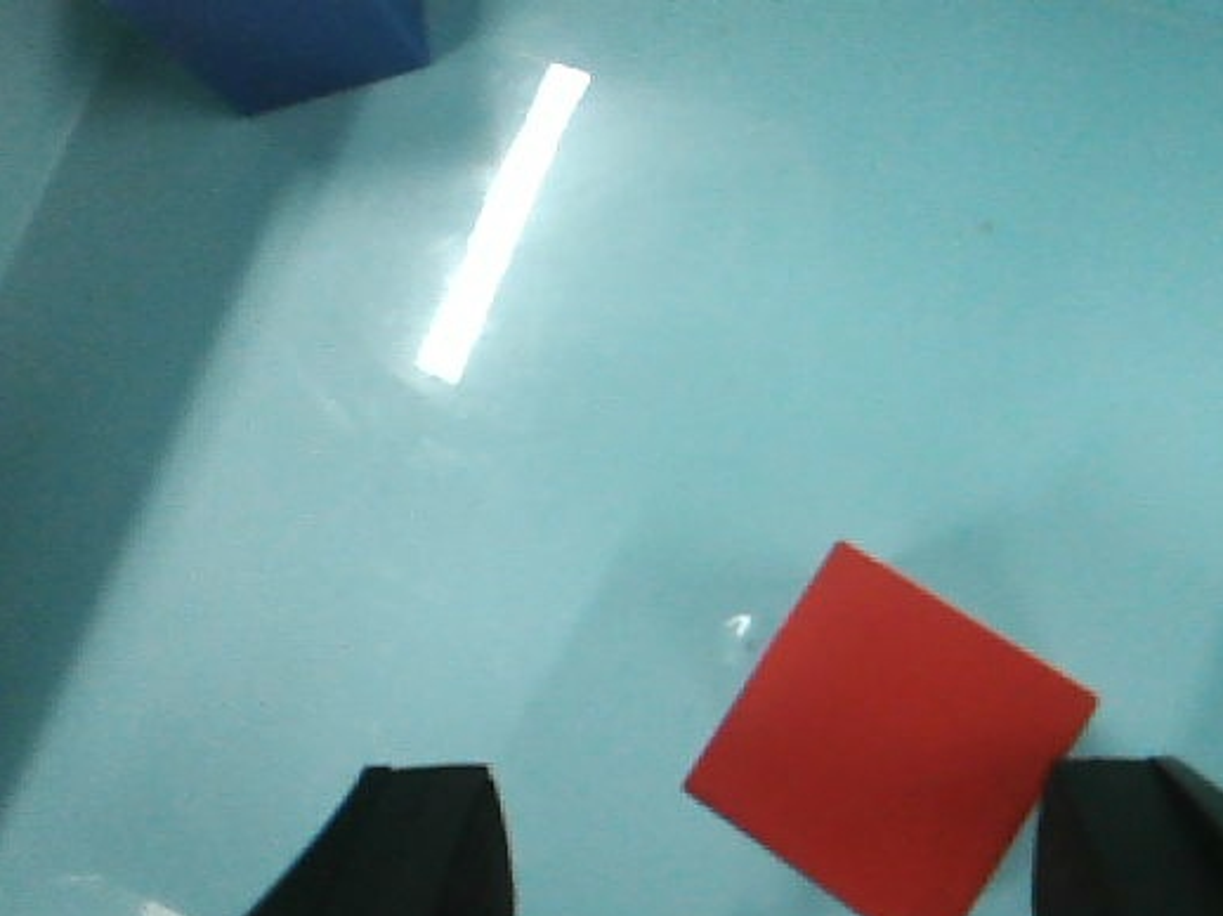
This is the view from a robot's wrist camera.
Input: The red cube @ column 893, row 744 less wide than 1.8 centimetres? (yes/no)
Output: No.
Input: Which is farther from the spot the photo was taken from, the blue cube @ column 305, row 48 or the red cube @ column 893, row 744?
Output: The blue cube.
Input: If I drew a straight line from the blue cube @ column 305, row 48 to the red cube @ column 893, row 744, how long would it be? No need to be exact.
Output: 6 inches.
